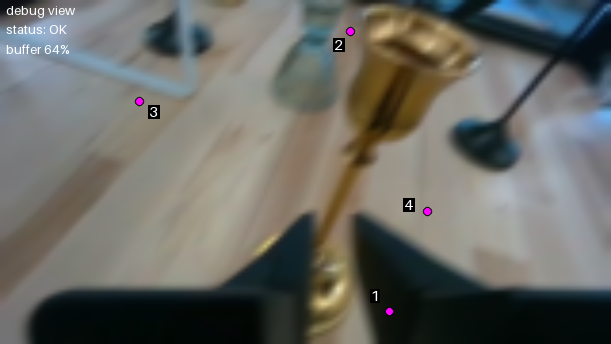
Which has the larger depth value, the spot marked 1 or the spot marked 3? spot marked 3
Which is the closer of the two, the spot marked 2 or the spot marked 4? spot marked 4
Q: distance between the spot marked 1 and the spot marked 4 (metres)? 0.208
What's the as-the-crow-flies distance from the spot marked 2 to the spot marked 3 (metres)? 0.327
